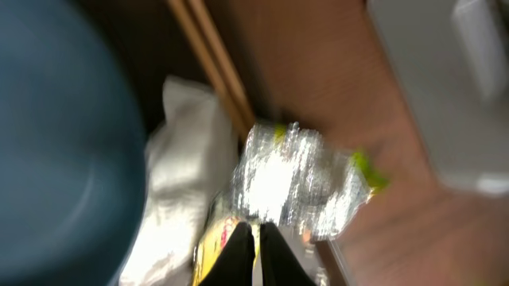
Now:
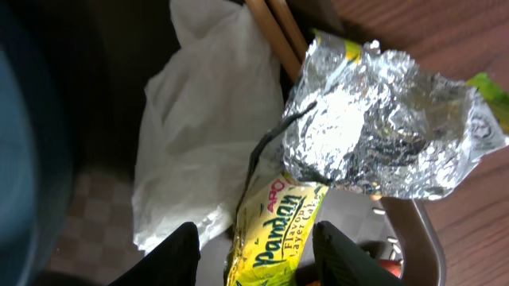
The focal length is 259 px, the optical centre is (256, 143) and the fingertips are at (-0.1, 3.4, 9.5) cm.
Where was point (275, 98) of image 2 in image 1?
[233, 158]
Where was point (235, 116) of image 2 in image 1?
[202, 173]
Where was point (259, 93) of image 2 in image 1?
[222, 155]
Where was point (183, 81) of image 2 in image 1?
[166, 147]
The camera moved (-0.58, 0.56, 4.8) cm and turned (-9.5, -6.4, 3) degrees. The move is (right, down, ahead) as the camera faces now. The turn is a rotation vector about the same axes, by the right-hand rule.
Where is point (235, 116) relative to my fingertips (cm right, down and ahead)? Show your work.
In image 1: (202, 173)
Lens distortion: small
Corrected for the turn = (202, 173) rotated by (9.5, 6.4, -3) degrees = (232, 132)
Disparity in y = 132 - 116 = 16 px
Pixels from centre = 132 - 143 = -11 px
Depth = (focal length × move down - pixels from centre × move ahead) / disparity = (259 × 0.56 - (-11) × 4.8) / 16 = (145.04 - (-52.8)) / 16 = 197.84 / 16 = 12.4 cm
Right of the camera = (x - centre x) × depth / focal length = (235 - 256) × 12.4 / 259 = -1.0 cm
Down from the camera = (y - centre y) × depth / focal length = (116 - 143) × 12.4 / 259 = -1.3 cm
From the fingertips = (right, down, depth) - fingertips = (-1.0, -1.3, 12.4) - (-0.1, 3.4, 9.5) = (-0.9, -4.7, 2.9) cm
Between the fingers? no
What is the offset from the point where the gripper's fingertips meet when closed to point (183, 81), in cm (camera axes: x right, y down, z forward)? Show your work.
In image 1: (166, 147)
Lens distortion: small
Corrected for the turn = (166, 147) rotated by (9.5, 6.4, -3) degrees = (196, 108)
Disparity in y = 108 - 81 = 27 px
Pixels from centre = 108 - 143 = -35 px
Depth = (focal length × move down - pixels from centre × move ahead) / disparity = (259 × 0.56 - (-35) × 4.8) / 27 = (145.04 - (-168)) / 27 = 313.04 / 27 = 11.6 cm
Right of the camera = (x - centre x) × depth / focal length = (183 - 256) × 11.6 / 259 = -3.3 cm
Down from the camera = (y - centre y) × depth / focal length = (81 - 143) × 11.6 / 259 = -2.8 cm
From the fingertips = (right, down, depth) - fingertips = (-3.3, -2.8, 11.6) - (-0.1, 3.4, 9.5) = (-3.2, -6.2, 2.1) cm
Between the fingers? no
